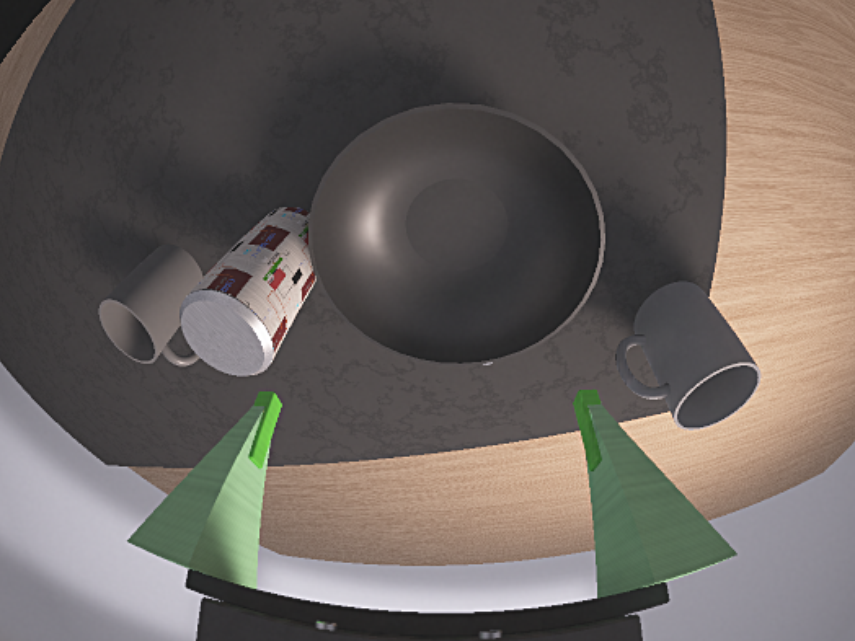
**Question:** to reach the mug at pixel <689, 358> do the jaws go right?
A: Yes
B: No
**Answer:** A

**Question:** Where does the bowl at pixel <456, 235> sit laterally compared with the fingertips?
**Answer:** Right 1.3 cm

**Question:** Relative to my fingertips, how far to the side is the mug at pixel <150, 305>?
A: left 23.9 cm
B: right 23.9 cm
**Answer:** A

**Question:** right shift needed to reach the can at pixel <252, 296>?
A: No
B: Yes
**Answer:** A

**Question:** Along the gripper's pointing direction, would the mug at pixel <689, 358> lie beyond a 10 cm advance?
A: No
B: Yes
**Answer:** A

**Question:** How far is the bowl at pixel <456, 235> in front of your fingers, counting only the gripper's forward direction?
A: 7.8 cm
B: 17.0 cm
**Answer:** B

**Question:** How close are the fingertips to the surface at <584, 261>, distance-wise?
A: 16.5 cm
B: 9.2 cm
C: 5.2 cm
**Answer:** A

